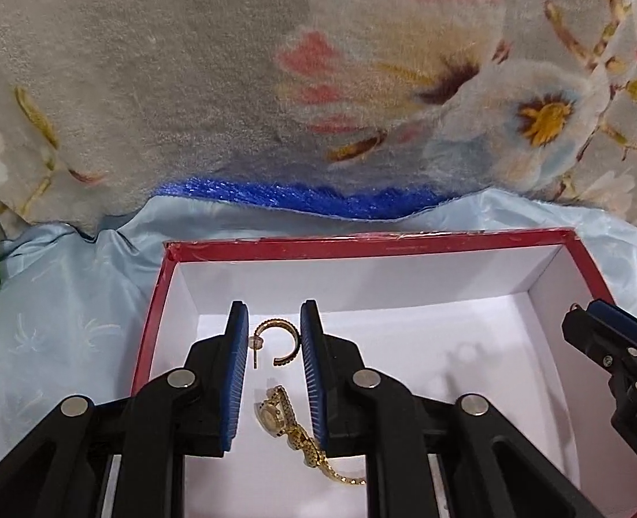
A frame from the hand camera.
what depth is the grey floral blanket seen at (273, 17) at
about 0.196 m
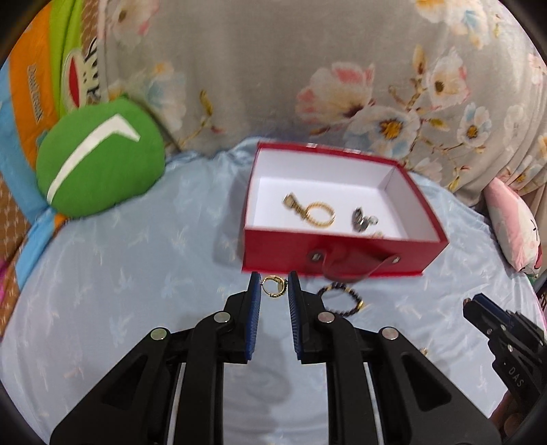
what depth is the red box seen at (342, 251) at
about 0.264 m
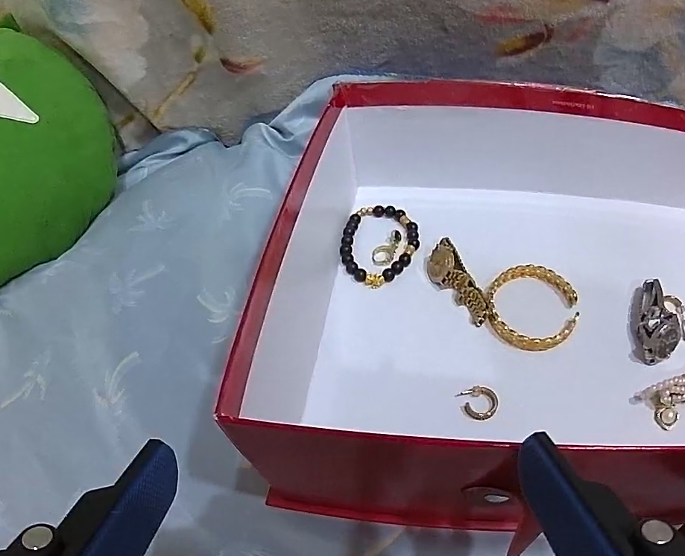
what depth is the gold watch seen at (456, 272) at
about 0.270 m
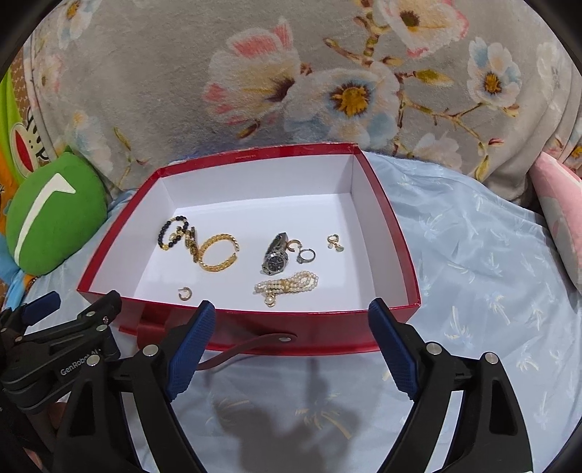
what depth is the silver watch seen at (275, 258) at
about 0.256 m
